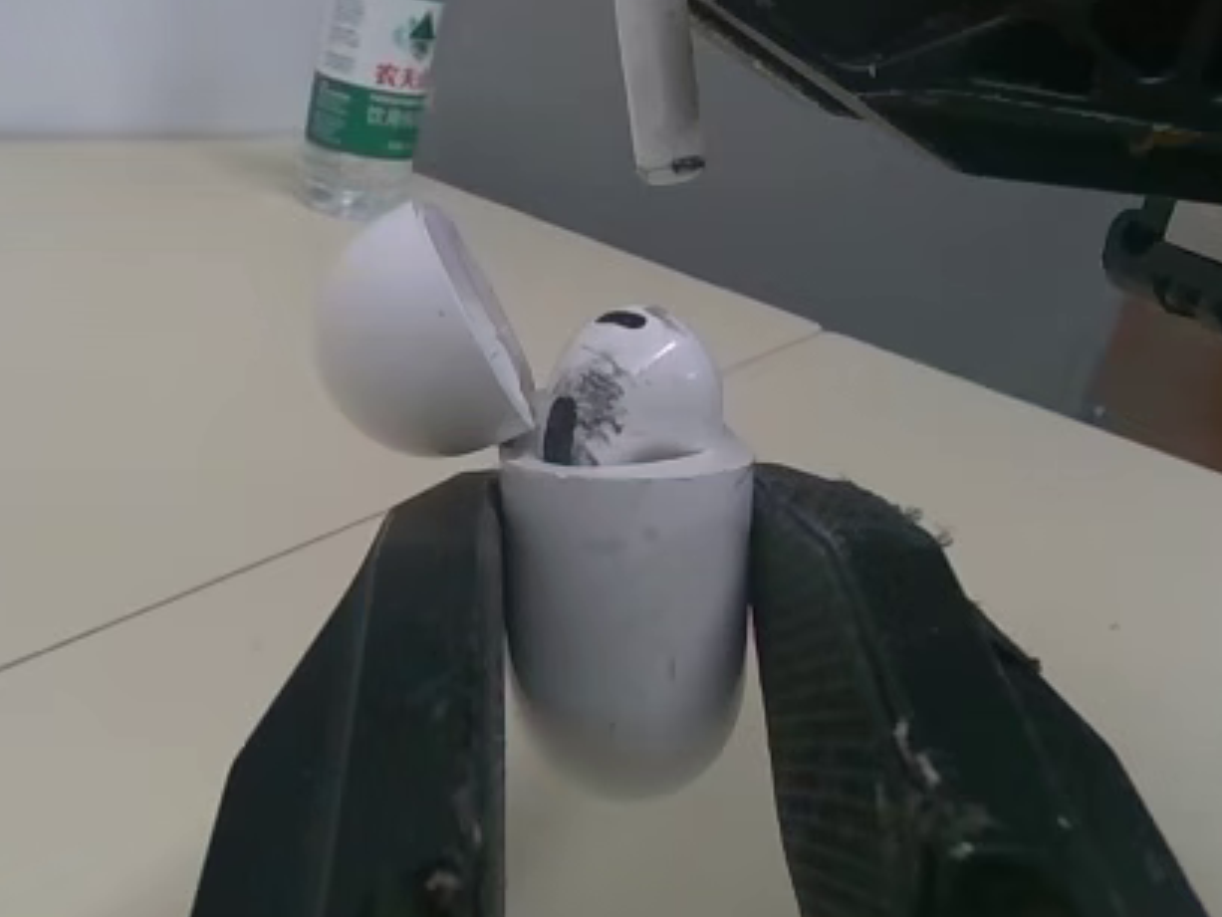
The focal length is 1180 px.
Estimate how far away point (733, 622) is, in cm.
9.1
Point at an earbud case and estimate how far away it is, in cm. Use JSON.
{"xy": [616, 622], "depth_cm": 8.7}
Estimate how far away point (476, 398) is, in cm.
8.9
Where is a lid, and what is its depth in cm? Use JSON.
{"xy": [410, 327], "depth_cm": 8.8}
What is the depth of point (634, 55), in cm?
9.2
